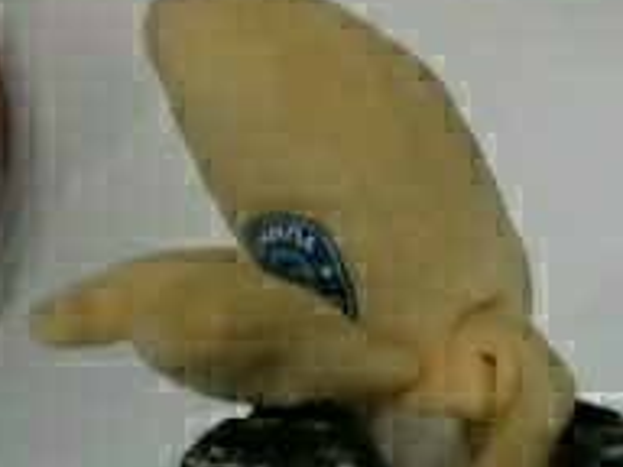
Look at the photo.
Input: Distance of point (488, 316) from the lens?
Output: 15.8 centimeters
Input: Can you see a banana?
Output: yes
